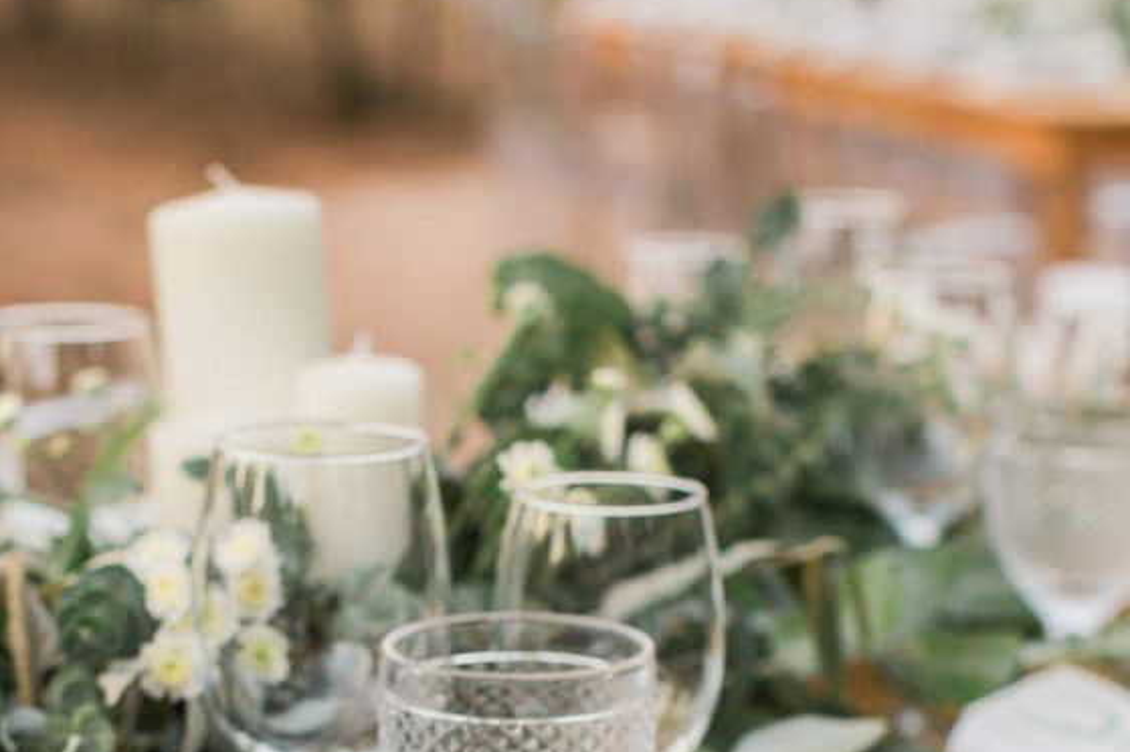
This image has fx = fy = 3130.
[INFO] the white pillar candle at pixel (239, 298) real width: 72 mm
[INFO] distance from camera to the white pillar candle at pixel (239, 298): 1289 mm
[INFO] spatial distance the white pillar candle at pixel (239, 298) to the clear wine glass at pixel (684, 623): 307 mm
